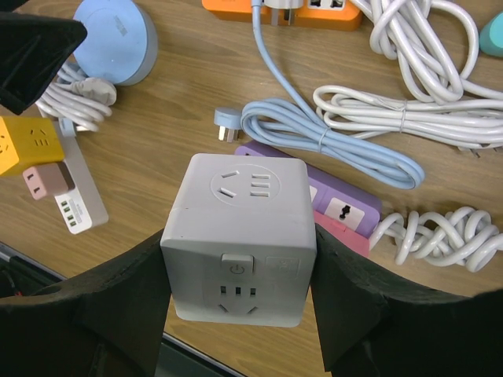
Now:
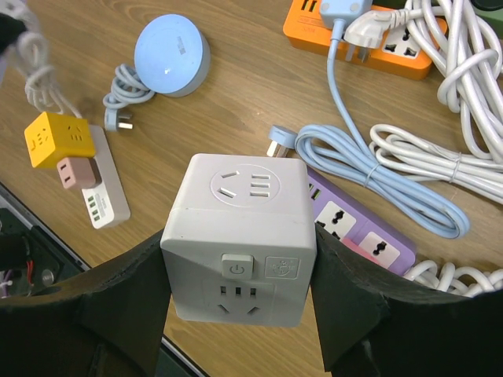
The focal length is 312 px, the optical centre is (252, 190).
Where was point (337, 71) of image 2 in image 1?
[270, 37]
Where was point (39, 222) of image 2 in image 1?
[15, 252]
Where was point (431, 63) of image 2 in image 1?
[360, 11]
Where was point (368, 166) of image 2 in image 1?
[318, 133]
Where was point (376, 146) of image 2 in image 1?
[322, 110]
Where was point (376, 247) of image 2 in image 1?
[341, 211]
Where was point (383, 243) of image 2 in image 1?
[347, 207]
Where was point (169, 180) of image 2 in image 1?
[131, 185]
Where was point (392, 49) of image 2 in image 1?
[318, 4]
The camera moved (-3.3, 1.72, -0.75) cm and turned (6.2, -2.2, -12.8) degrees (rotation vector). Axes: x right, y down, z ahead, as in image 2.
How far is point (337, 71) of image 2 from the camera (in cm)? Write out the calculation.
In image 1: (270, 37)
Lens distortion: small
Corrected for the turn = (270, 37) rotated by (-6.2, 2.2, 12.8) degrees = (309, 85)
Parallax in x = 309 - 337 = -28 px
Pixels from centre = 309 - 252 = 57 px
Depth = (focal length · move right - pixels from centre · move ahead) / parallax = (312 · (-3.3) - 57 · (-0.75)) / (-28) = (-1029.6 - (-42.75)) / (-28) = -986.85 / (-28) = 35.2 cm
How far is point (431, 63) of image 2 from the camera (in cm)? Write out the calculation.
In image 1: (360, 11)
Lens distortion: small
Corrected for the turn = (360, 11) rotated by (-6.2, 2.2, 12.8) degrees = (400, 79)
Parallax in x = 400 - 431 = -31 px
Pixels from centre = 400 - 252 = 148 px
Depth = (focal length · move right - pixels from centre · move ahead) / parallax = (312 · (-3.3) - 148 · (-0.75)) / (-31) = (-1029.6 - (-111)) / (-31) = -918.6 / (-31) = 29.6 cm
